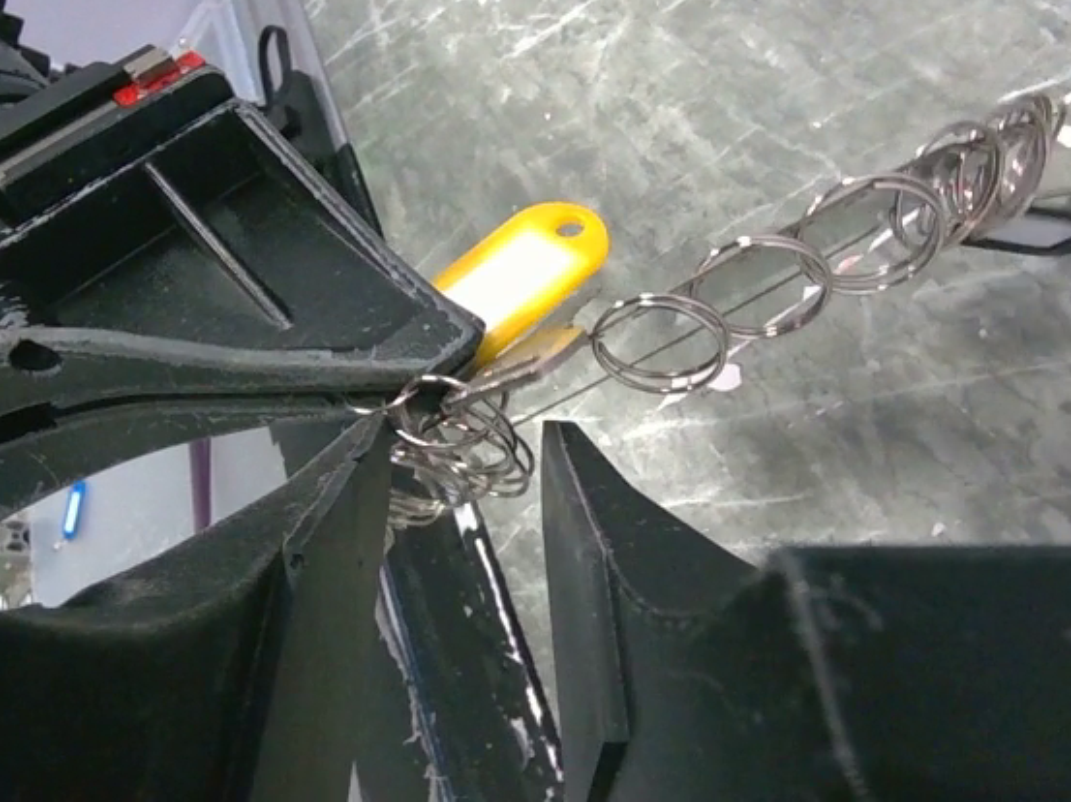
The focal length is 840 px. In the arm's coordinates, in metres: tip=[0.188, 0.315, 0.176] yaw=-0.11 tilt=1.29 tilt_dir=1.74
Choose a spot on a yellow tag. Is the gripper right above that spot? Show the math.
Yellow tag: pixel (527, 268)
Spot straight below the gripper: (473, 439)
Gap right in the picture ≈ 0.006 m
Gap up in the picture ≈ 0.034 m
Picture right, in the arm's axes = (cos(yaw), sin(yaw)) = (cos(-0.11), sin(-0.11)) = (0.994, -0.110)
Picture up, in the arm's axes = (-sin(yaw), cos(yaw)) = (0.110, 0.994)
Move = gap right × picture right + gap up × picture up = 0.006 × (0.994, -0.110) + 0.034 × (0.110, 0.994) = (0.010, 0.033) m
Target = tip + move = (0.188, 0.315) + (0.010, 0.033) = (0.198, 0.348) m
Distance to move = √(0.010² + 0.033²) = 0.034 m
Lined up (within 0.02 m)? 0.034 ≥ 0.02, so no
